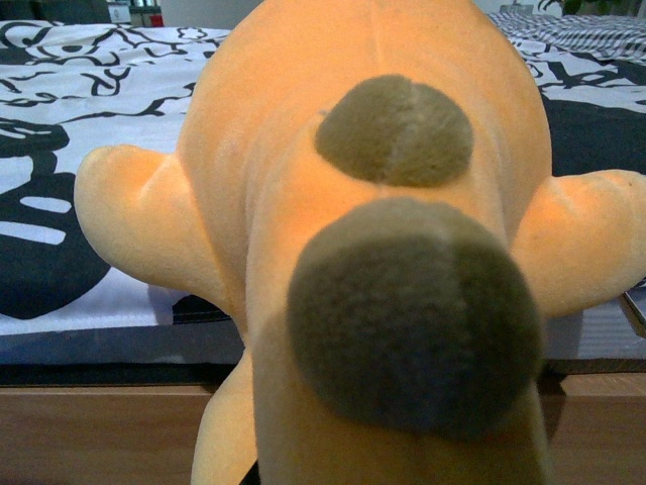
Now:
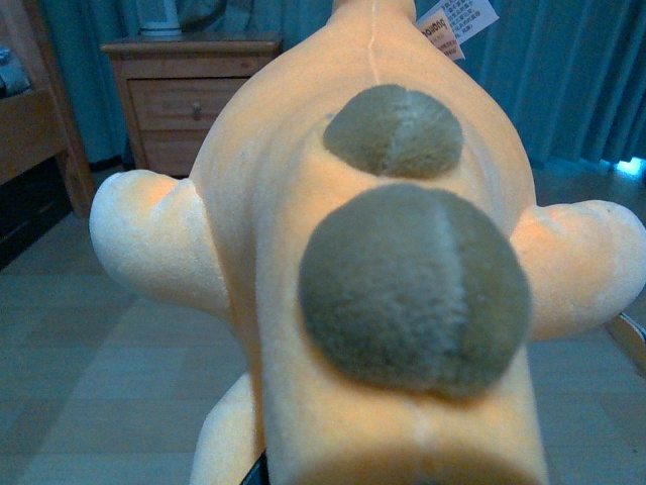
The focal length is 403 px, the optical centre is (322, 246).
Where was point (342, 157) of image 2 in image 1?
moved
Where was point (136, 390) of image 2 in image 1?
hidden
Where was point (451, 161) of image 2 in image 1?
moved
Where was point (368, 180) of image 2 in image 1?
moved
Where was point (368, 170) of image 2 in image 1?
moved
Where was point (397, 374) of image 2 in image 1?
on the gripper
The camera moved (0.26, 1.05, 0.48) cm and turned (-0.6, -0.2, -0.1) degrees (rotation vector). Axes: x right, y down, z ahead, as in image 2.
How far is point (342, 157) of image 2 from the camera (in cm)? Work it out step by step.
Same point in image 1: it moved, so can't triangulate
Depth by eye ~ 6.3 cm
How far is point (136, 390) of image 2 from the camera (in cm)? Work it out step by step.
Same point in image 1: hidden, so can't triangulate
Depth by eye ~ 74.2 cm
